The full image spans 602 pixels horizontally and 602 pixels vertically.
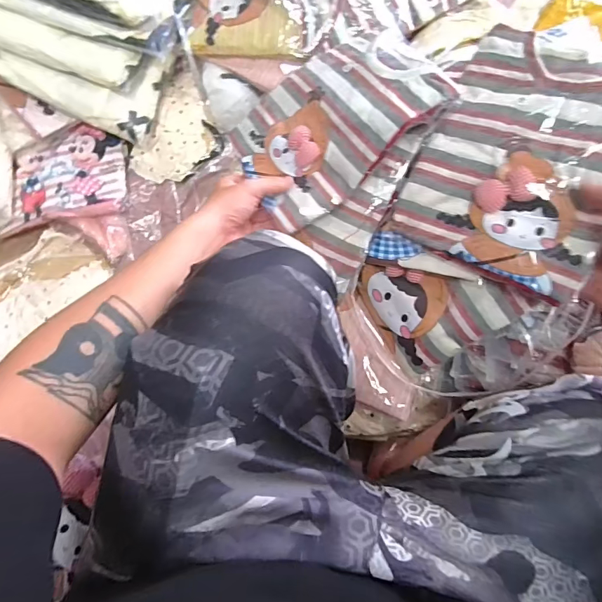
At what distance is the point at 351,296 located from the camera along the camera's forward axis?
0.57m

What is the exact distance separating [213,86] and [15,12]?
27.0 cm

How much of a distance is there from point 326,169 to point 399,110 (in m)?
0.11

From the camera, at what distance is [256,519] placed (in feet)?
1.12

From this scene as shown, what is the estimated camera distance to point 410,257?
1.649ft

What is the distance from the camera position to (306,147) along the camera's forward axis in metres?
0.52

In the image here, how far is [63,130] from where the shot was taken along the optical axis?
0.66m

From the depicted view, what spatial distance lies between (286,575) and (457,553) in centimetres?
13.9

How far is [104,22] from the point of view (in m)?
0.57

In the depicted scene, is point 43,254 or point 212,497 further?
point 43,254

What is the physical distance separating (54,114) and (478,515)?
748 mm

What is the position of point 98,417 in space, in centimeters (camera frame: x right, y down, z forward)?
(-16.4, 9.3, 37.2)

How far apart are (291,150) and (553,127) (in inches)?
11.99

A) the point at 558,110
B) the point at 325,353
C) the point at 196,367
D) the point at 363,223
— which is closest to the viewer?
the point at 196,367

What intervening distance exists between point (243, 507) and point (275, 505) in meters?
0.03

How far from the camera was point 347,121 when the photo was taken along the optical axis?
0.49m

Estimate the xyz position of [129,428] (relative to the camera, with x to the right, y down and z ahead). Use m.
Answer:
(-0.131, 0.097, 0.351)

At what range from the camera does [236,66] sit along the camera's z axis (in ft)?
2.05

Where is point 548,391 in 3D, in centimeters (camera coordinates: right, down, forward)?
(24.8, 8.8, 40.7)

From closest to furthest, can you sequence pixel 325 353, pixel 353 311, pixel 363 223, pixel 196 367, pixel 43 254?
1. pixel 196 367
2. pixel 325 353
3. pixel 363 223
4. pixel 353 311
5. pixel 43 254

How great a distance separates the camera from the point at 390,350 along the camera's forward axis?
54.8cm

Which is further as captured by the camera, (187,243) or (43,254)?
(43,254)

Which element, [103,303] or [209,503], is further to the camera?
[103,303]
